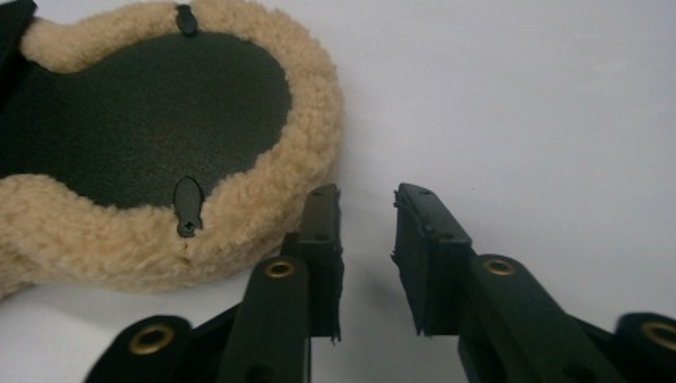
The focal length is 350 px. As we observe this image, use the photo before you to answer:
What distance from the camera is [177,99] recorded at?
134 mm

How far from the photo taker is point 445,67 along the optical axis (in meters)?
0.178

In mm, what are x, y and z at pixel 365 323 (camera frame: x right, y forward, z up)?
(10, 117, -44)

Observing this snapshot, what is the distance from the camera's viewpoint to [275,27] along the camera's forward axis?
15.0cm

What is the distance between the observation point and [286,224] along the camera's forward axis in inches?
4.28

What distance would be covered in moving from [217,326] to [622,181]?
0.166m

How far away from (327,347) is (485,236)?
0.071 m

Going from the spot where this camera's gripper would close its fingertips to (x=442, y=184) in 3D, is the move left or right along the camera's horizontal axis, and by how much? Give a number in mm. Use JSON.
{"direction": "right", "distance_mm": 35}

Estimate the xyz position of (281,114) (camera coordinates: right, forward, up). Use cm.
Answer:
(-2.1, 12.9, 2.9)

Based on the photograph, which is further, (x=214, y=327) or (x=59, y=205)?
(x=59, y=205)

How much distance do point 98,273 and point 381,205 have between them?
97 mm

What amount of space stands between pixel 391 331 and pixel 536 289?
63 mm

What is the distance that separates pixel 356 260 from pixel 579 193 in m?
0.097

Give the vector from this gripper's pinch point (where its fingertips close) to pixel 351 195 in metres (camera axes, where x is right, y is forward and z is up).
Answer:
(-0.003, 0.028, 0.005)

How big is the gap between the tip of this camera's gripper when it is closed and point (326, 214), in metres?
0.032

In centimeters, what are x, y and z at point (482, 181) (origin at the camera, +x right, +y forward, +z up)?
(6.0, 14.4, 0.4)

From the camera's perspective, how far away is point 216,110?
131 mm

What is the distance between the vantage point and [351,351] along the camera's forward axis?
112 mm

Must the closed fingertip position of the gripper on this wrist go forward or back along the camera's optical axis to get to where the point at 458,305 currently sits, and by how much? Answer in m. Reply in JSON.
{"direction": "back", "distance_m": 0.039}

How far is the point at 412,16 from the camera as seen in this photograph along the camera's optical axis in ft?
0.655

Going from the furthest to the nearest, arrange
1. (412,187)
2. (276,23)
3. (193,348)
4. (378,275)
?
(276,23) > (378,275) > (412,187) > (193,348)

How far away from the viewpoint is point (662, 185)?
5.65 inches

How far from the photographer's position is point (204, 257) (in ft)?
0.343

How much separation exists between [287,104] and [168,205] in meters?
0.056

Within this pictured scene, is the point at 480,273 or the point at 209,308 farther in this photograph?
the point at 209,308

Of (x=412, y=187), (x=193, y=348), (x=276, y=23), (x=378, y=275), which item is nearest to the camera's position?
(x=193, y=348)
